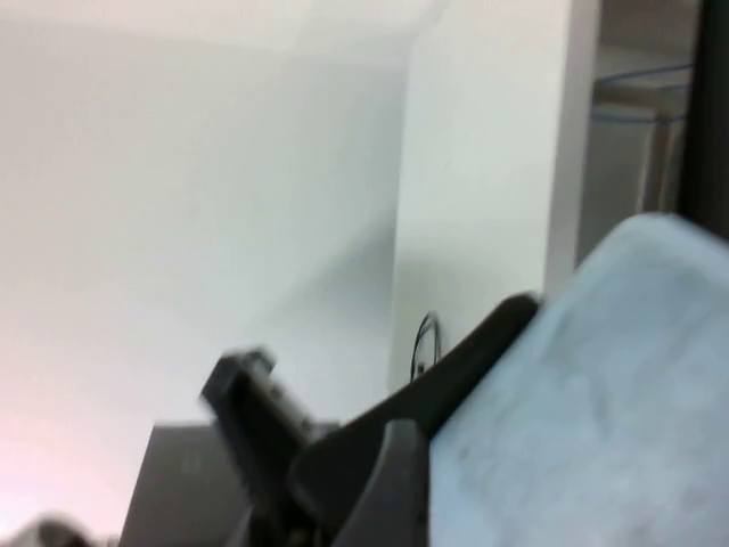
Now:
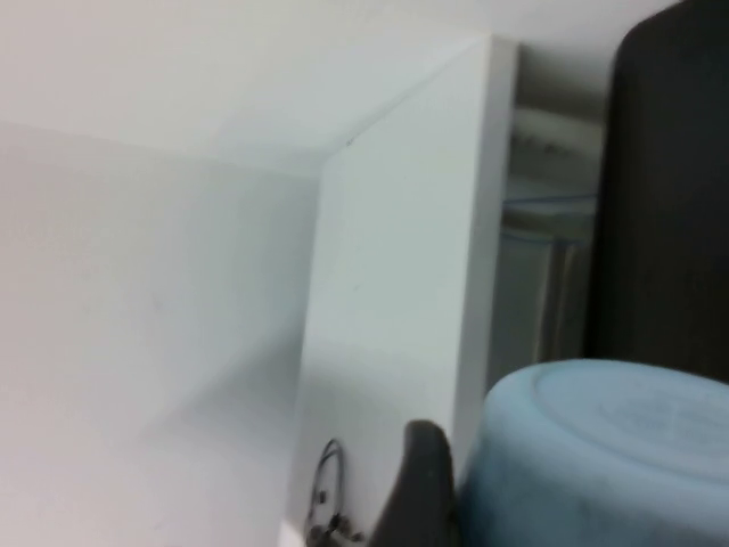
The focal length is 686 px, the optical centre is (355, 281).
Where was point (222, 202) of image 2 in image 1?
[313, 95]
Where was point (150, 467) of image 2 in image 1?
hidden
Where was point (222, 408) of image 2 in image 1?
[322, 294]
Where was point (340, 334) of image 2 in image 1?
[431, 215]
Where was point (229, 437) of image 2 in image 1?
[330, 320]
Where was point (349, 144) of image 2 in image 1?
[435, 22]
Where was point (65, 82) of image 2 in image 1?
out of view
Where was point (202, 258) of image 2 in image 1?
[296, 151]
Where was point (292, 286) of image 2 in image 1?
[383, 176]
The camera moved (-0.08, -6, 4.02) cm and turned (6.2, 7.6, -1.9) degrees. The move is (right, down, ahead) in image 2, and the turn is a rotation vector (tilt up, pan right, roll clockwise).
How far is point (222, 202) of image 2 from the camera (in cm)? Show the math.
In image 1: (313, 95)
Lens distortion: small
Without the rotation = (313, 95) rotated by (-6.2, -7.6, 1.9) degrees = (227, 168)
Shift in y = 168 − 202 = -34 px
Pixels from centre = 168 − 281 = -113 px
Depth = (focal length × move down − pixels from centre × move ahead) / shift = (686 × (-6) − (-113) × 4.02) / (-34) = (-4116 − (-454.26)) / (-34) = -3661.74 / (-34) = 107.7 cm
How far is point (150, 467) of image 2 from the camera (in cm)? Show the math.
In image 1: hidden, so can't triangulate
Estimated depth ≈ 107.0 cm
